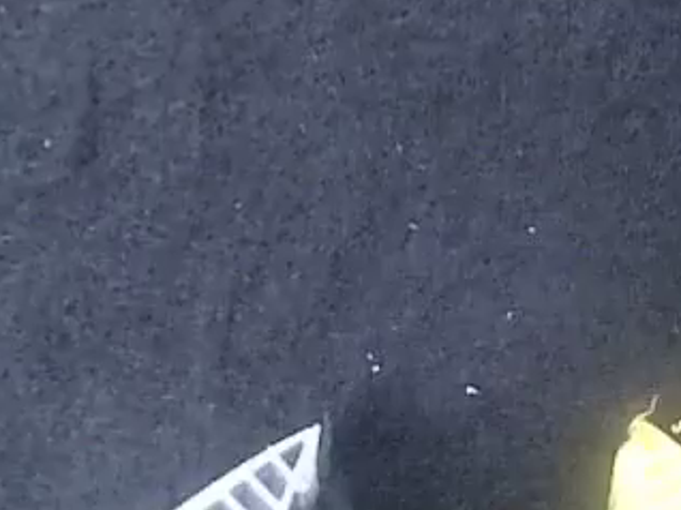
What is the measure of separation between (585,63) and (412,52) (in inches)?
0.98

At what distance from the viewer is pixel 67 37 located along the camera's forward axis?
139mm

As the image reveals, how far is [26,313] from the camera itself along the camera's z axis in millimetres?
133

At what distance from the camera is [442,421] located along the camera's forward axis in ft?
0.429

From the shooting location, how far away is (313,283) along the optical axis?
134 millimetres

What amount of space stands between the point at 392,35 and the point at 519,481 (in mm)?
65

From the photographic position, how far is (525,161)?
0.448 feet

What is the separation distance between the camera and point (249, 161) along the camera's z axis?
0.137 meters

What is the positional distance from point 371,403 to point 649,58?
64 millimetres

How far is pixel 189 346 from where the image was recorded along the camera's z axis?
0.133 m

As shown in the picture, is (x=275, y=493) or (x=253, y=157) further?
(x=253, y=157)

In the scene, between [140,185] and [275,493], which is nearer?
[275,493]

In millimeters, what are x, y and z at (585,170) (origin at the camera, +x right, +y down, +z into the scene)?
(35, -12, 136)

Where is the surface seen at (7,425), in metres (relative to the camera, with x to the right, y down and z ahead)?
(-0.043, 0.022, 0.131)

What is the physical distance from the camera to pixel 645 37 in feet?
0.458

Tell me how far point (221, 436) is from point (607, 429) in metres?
0.053

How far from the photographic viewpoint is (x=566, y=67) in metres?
0.139

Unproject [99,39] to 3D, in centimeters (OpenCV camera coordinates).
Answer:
(-3.3, -2.9, 13.9)

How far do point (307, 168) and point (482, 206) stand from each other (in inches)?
0.98

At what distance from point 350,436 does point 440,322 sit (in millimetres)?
20

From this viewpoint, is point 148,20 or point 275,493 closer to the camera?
point 275,493
